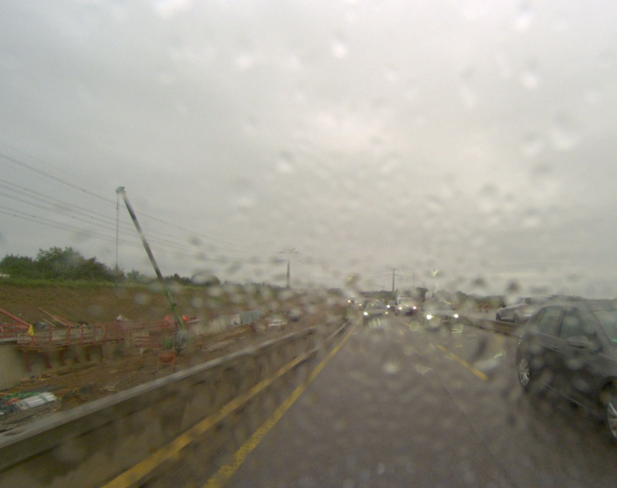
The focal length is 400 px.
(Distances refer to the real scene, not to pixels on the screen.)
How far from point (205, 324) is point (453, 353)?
7005cm

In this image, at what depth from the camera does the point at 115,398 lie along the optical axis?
1105 inches

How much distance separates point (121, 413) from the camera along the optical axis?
3497 mm

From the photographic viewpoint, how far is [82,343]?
43234mm

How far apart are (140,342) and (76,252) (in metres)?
44.1

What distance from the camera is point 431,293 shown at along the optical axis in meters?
42.4

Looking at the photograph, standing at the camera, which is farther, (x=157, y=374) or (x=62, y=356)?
(x=62, y=356)

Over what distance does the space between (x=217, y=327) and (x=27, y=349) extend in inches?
1712

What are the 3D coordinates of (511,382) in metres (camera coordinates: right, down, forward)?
(3.55, 2.37, 6.20)

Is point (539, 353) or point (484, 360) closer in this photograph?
point (539, 353)

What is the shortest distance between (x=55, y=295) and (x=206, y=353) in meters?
20.8

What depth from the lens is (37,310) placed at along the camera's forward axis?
4968 centimetres

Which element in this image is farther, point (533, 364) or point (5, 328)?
point (5, 328)

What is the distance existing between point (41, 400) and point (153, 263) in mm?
19231

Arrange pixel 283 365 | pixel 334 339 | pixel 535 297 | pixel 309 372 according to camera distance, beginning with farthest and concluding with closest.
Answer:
pixel 334 339
pixel 535 297
pixel 309 372
pixel 283 365

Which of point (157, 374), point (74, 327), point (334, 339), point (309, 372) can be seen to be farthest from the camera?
point (74, 327)

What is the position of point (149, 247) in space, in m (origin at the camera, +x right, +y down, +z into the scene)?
(-15.37, 0.66, 44.78)

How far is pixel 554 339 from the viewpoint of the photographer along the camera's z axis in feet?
17.5

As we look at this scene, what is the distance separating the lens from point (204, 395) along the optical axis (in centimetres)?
483

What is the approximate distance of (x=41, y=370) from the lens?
41153 millimetres

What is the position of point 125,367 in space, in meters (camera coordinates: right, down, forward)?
(-16.58, 11.75, 40.04)

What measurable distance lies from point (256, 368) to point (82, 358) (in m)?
46.5

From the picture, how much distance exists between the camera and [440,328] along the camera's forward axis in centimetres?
1908
